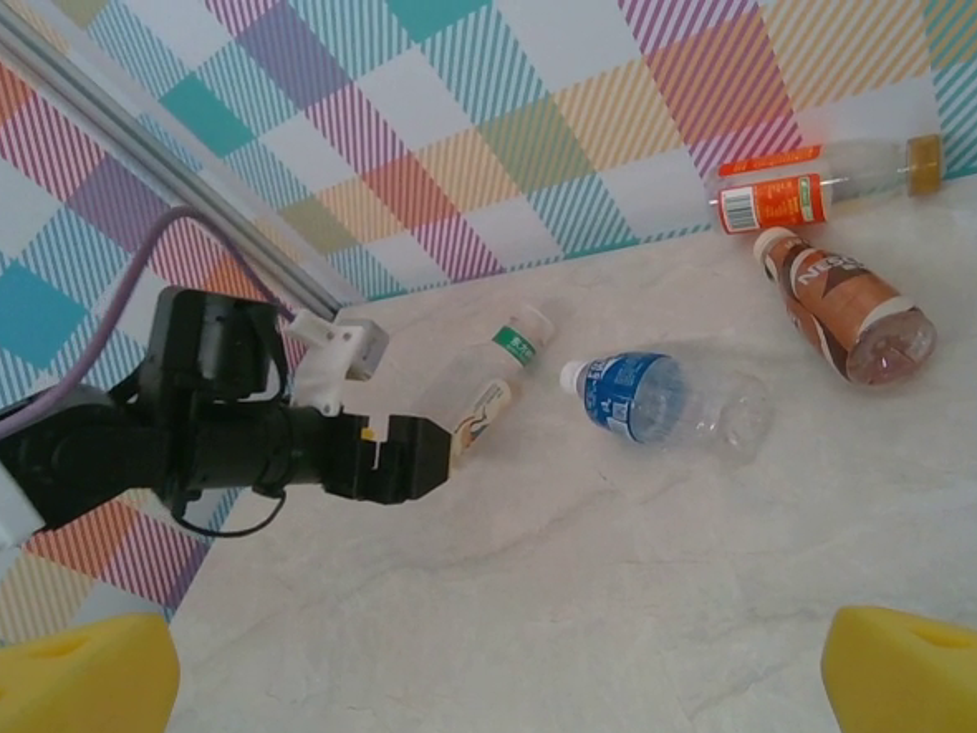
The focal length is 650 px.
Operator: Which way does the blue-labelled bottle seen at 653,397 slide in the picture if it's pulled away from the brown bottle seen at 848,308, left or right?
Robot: Left
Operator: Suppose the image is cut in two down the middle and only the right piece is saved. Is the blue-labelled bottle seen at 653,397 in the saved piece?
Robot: Yes
